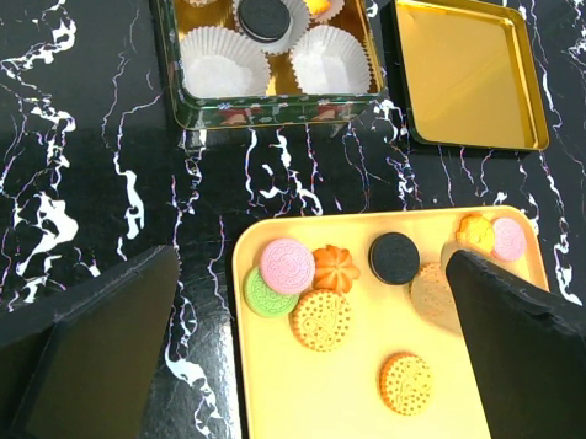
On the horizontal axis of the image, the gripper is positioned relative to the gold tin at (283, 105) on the right.
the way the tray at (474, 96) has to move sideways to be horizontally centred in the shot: left.
